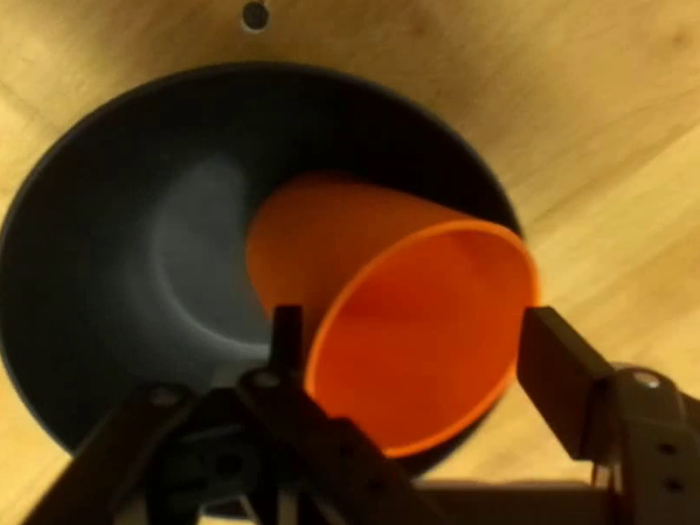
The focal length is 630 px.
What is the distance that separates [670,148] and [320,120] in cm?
13.7

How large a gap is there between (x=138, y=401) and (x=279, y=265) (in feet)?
0.304

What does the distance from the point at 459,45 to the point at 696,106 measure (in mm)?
95

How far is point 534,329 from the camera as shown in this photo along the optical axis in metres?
0.160

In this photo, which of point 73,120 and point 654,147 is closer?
point 73,120

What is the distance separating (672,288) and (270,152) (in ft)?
0.605

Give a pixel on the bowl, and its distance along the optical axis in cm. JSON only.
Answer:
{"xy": [92, 237], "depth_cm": 21.9}

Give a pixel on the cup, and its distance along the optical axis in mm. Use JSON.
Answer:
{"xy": [428, 332], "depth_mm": 219}

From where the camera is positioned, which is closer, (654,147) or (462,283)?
(462,283)

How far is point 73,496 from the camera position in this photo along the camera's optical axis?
3.42 inches

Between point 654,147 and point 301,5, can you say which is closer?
point 301,5

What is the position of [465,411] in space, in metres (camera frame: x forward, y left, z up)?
(0.199, -0.036, -0.046)

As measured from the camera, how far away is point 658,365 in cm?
30.6

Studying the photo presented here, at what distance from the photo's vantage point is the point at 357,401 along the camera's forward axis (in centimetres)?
20.4

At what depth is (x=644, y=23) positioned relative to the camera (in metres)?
0.233

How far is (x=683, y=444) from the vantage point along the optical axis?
0.326 feet

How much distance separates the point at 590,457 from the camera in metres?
0.136

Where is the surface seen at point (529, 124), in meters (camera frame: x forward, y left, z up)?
(0.246, -0.067, 0.052)

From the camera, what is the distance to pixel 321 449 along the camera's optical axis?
3.68 inches
